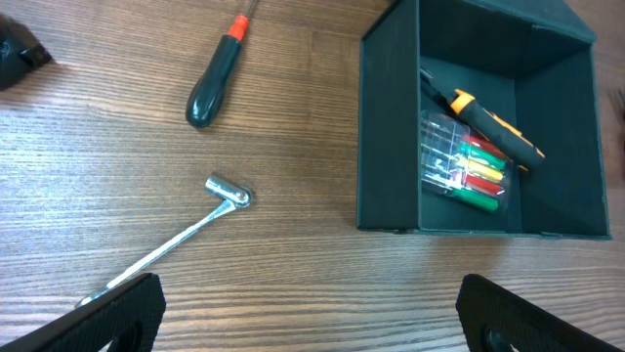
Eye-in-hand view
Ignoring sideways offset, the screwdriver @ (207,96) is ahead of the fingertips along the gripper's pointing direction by 159 mm.
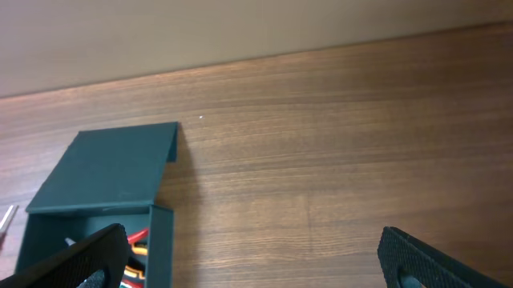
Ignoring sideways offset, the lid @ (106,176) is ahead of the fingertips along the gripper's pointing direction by 282 mm.
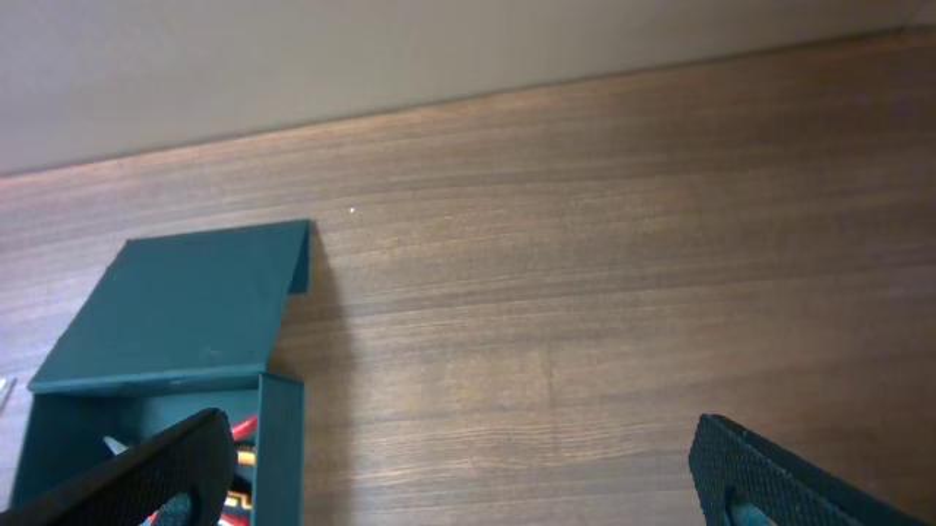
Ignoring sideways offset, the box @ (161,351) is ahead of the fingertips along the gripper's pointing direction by 249 mm.
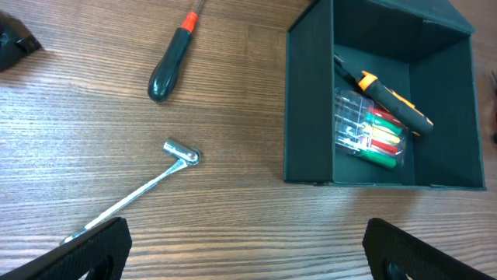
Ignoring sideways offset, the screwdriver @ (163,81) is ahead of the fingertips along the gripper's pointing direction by 156 mm.
